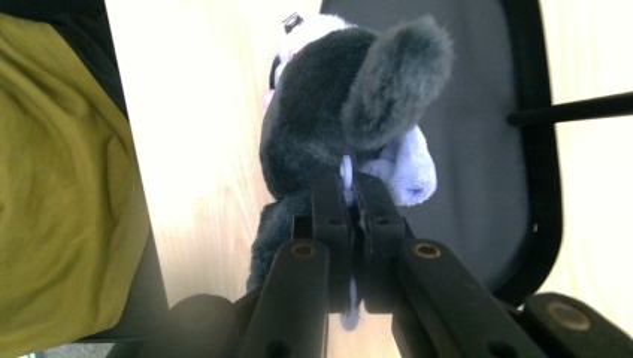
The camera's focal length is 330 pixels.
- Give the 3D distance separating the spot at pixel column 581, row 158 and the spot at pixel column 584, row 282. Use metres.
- About 0.107 metres.
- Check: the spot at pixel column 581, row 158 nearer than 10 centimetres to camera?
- Nope.
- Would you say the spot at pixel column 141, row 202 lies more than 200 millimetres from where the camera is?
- Yep.
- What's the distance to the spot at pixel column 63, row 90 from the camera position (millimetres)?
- About 308 millimetres.
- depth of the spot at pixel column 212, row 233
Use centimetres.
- About 27.7 centimetres.
